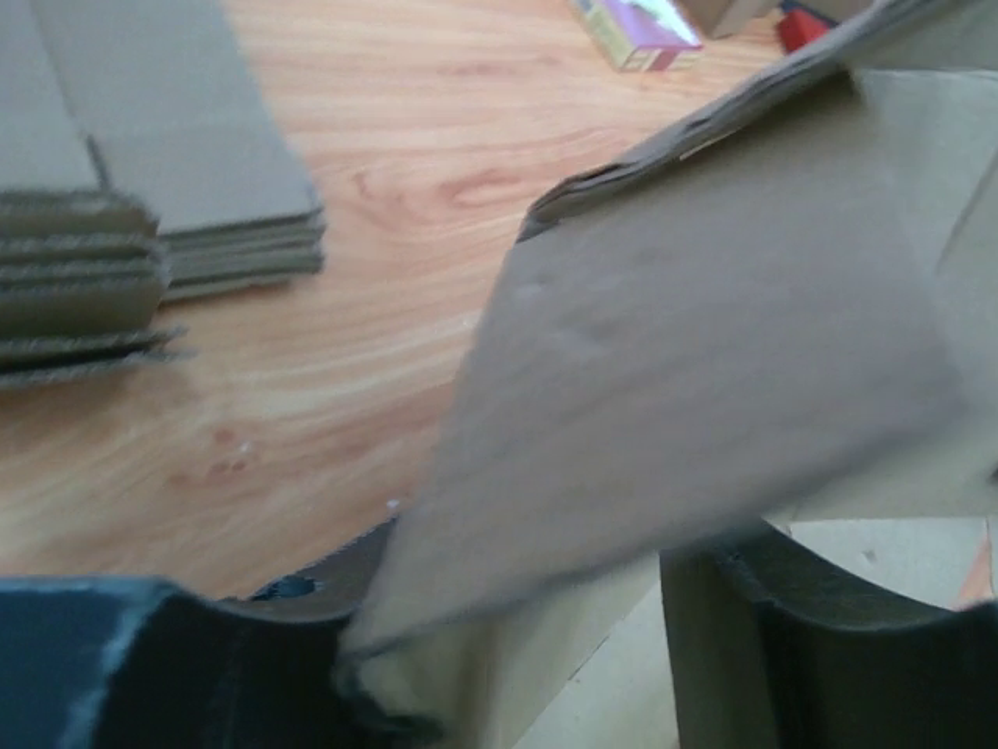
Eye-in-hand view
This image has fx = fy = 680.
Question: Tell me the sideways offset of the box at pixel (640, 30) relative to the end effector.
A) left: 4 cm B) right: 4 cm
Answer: B)

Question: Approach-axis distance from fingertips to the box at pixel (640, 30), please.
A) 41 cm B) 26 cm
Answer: A)

